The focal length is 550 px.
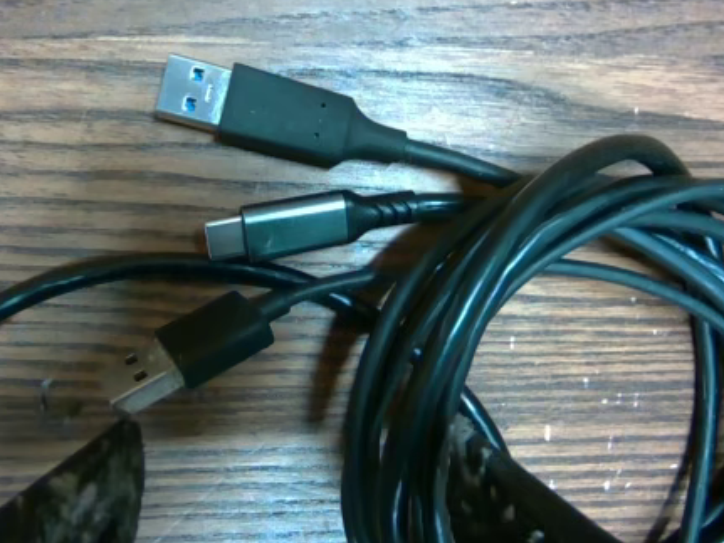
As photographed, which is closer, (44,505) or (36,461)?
(44,505)

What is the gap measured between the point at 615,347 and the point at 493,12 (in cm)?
7.9

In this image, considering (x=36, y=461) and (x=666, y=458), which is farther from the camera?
(x=666, y=458)

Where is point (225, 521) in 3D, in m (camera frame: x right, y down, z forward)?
(-0.029, 0.053, 0.115)

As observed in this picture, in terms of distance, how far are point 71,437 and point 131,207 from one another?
0.161 ft

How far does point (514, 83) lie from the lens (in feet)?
0.397

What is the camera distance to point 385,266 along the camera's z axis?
11.8 centimetres

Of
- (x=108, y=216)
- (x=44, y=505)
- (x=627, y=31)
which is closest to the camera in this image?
(x=44, y=505)

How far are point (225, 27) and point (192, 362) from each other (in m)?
0.067

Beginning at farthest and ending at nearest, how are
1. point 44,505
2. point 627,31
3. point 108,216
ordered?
1. point 627,31
2. point 108,216
3. point 44,505

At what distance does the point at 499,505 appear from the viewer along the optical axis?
0.076m

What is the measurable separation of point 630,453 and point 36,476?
131mm

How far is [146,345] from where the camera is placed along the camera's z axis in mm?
108

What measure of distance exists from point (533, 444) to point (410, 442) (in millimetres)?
53

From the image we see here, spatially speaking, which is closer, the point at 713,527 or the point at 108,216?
the point at 108,216

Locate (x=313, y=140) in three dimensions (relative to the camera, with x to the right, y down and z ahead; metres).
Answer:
(-0.010, -0.026, 0.106)

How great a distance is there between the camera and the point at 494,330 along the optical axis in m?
0.124

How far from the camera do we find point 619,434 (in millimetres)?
132

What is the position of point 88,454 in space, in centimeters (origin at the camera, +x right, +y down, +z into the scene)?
(-3.9, 2.6, 7.5)

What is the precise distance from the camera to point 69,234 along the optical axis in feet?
0.341

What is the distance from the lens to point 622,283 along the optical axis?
12.1 cm

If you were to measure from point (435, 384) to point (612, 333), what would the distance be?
0.214ft

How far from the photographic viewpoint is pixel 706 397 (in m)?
0.134
